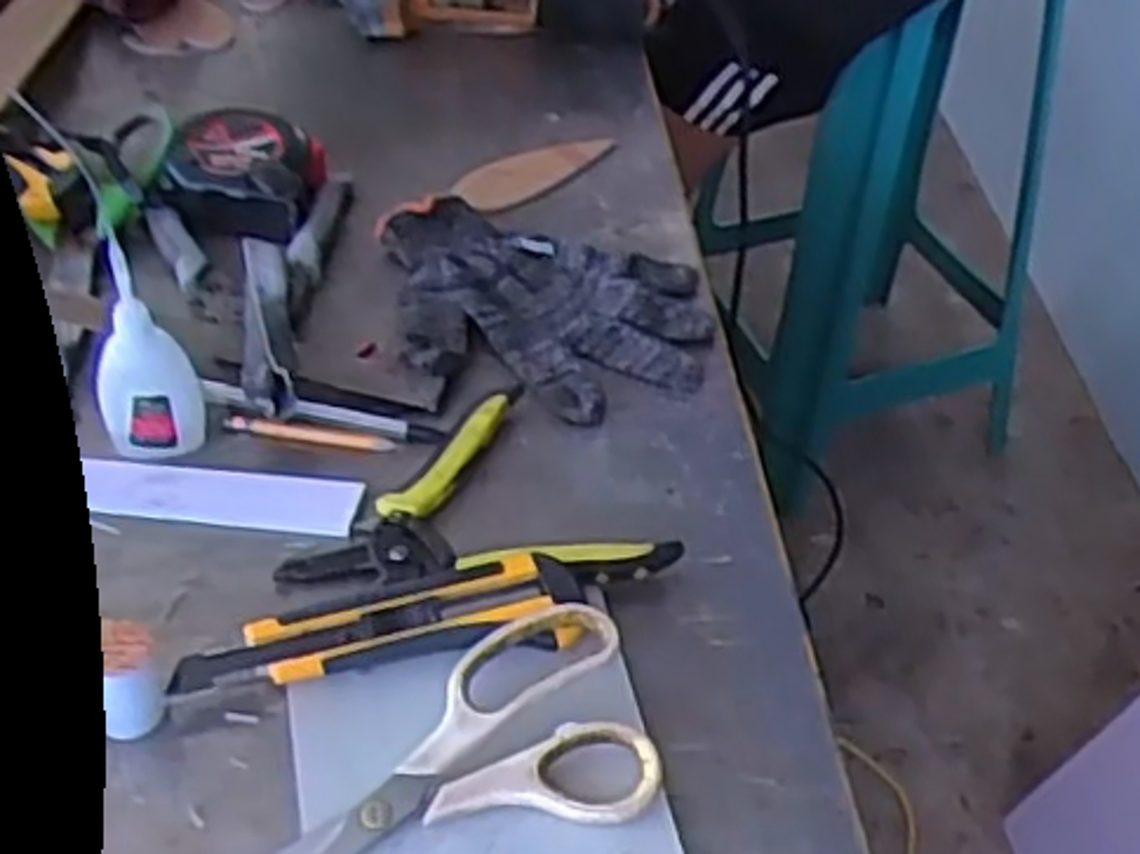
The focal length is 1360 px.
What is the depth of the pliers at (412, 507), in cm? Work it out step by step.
Edges: (282, 561), (683, 554)
Actual size across the view ≈ 18.1 cm
Size in the image = √((683 - 282)² + (561 - 554)²) = 401 px
Distance = focal length · actual size / size in the image = 1360 · 18.1 / 401 = 61.4 cm
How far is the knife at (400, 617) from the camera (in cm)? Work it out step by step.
Edges: (168, 683), (577, 578)
Actual size across the view ≈ 17.6 cm
Size in the image = √((577 - 168)² + (683 - 578)²) = 422 px
Distance = focal length · actual size / size in the image = 1360 · 17.6 / 422 = 56.7 cm
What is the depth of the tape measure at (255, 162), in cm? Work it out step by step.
Edges: (167, 148), (326, 171)
Actual size across the view ≈ 9.2 cm
Size in the image = √((326 - 167)² + (171 - 148)²) = 161 px
Distance = focal length · actual size / size in the image = 1360 · 9.2 / 161 = 77.7 cm
